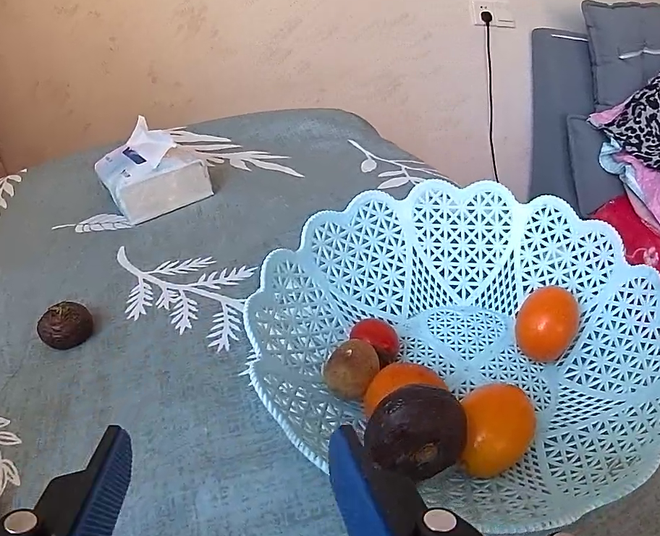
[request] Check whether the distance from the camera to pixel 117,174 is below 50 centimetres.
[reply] Yes.
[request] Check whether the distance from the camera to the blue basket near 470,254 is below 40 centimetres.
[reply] Yes.
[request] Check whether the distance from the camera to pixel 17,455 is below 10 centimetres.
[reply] No.
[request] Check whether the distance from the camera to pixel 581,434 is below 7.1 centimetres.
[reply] No.
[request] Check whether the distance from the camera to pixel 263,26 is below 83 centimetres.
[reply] No.
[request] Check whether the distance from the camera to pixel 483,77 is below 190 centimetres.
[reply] Yes.
